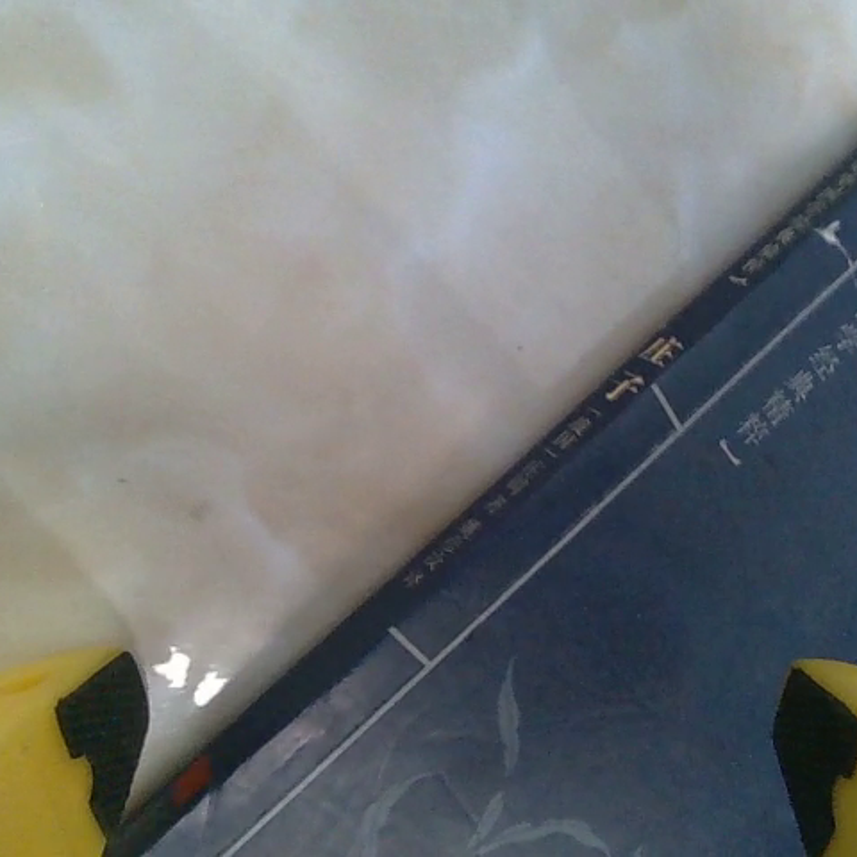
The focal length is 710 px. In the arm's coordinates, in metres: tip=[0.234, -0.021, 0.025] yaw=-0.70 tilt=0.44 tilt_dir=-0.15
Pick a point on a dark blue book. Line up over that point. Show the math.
Dark blue book: pixel (800, 481)
Spot straight below the gripper: (448, 674)
Error right in the image ≈ 0.059 m
Error up in the image ≈ 0.022 m
Image right, in the arm's axes = (cos(yaw), sin(yaw)) = (cos(-0.70), sin(-0.70)) = (0.765, -0.644)
Image up, in the arm's axes = (-sin(yaw), cos(yaw)) = (0.644, 0.765)
Move = error right * image right + error up * image up = 0.059 * (0.765, -0.644) + 0.022 * (0.644, 0.765) = (0.059, -0.021) m
Goal = tip + move = (0.234, -0.021) + (0.059, -0.021) = (0.293, -0.042) m
Distance to move = sqrt(0.059^2 + (-0.021)^2) = 0.063 m
Lined up before moving (within 0.02 m)? 0.063 >= 0.02, so no
